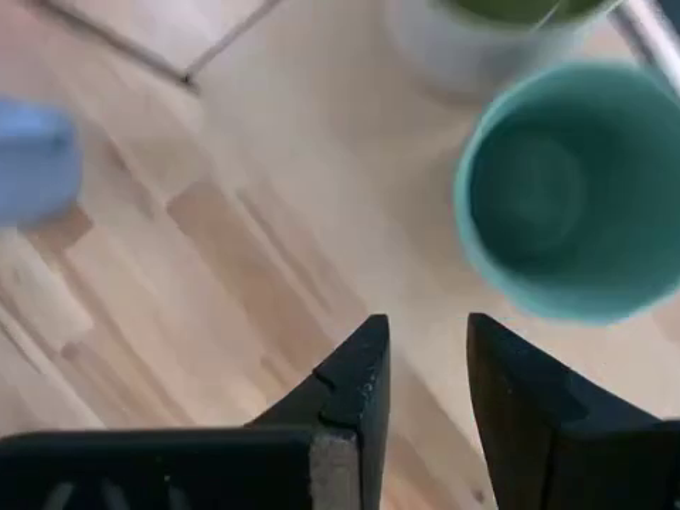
**Find the depth of pixel (391, 84).**
240 mm

**How far from the camera would you say pixel (371, 109) is?**
243 mm

**Pixel (132, 271) — depth?**
321 mm

